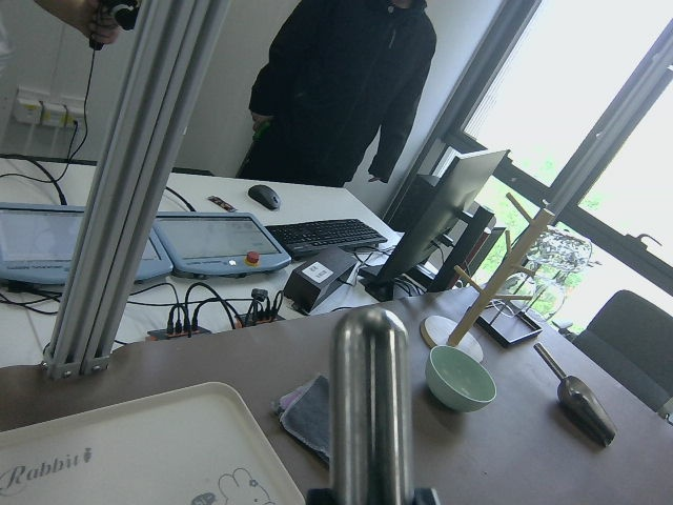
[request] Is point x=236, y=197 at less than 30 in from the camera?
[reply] No
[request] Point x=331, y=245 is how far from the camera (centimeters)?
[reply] Estimated at 125.1 cm.
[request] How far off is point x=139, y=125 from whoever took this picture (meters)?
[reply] It's about 0.434 m away.
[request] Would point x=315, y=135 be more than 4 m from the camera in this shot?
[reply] No
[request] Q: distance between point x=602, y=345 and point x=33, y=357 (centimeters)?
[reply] About 218.8 cm apart.
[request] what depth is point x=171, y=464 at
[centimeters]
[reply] I'd say 53.0 cm.
